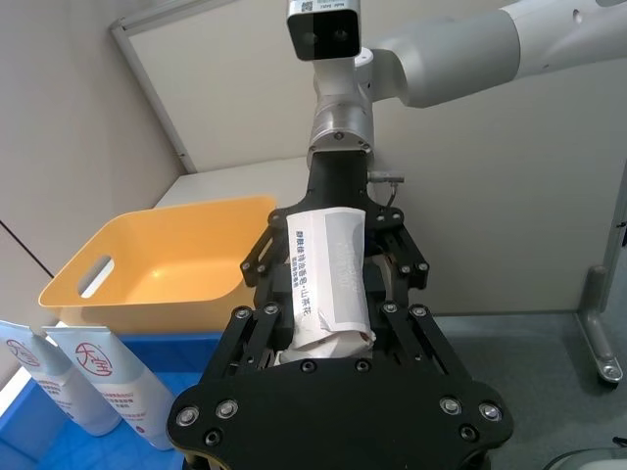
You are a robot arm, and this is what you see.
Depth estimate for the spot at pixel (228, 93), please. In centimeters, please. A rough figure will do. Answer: 85 cm
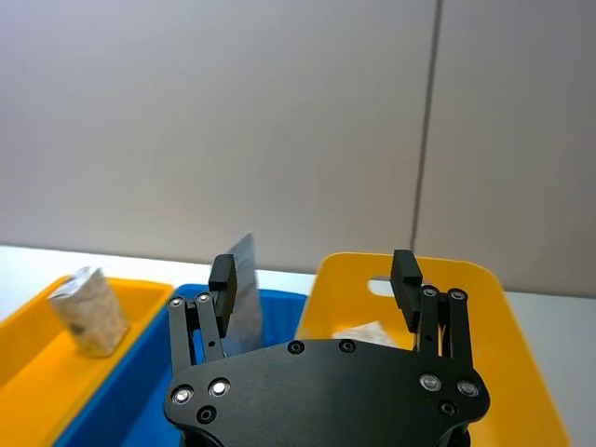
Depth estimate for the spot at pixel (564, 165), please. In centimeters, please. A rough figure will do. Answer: 48 cm
